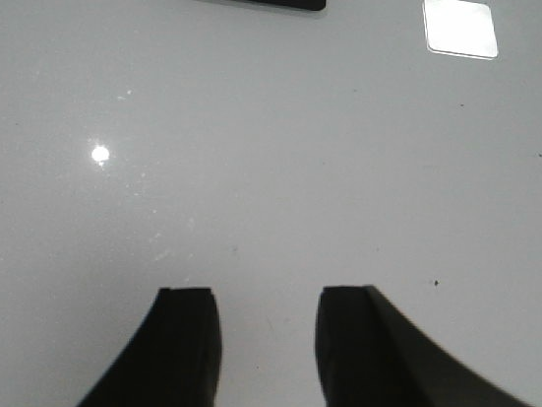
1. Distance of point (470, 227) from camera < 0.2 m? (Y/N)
N.
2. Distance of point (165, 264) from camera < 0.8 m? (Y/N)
Y.
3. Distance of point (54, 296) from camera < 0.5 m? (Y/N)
Y.
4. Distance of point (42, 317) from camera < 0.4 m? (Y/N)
Y.
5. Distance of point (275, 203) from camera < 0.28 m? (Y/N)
N.
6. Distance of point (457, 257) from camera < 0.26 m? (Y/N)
N.
